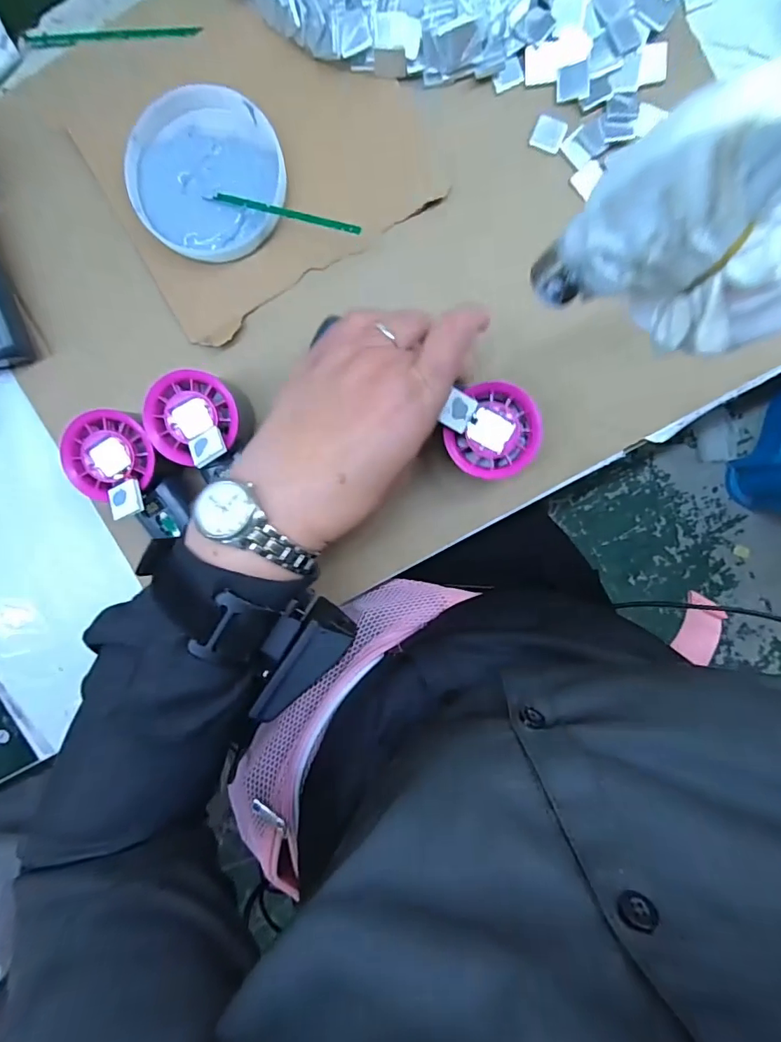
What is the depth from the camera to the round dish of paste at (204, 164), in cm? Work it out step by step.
Edges: (204, 84), (204, 263)
Real span parallel to the image plane ≈ 11.9 cm
Span in the image = 263 − 84 = 179 px
Focal length ≈ 500 px
Depth = focal length × real span / span in the image = 500 × 11.9 / 179 = 33.2 cm
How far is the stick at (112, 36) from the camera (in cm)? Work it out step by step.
Edges: (24, 41), (200, 32)
Real span parallel to the image plane ≈ 11.7 cm
Span in the image = √((200 − 24)² + (41 − 32)²) = 176 px
Depth = focal length × real span / span in the image = 500 × 11.7 / 176 = 33.2 cm
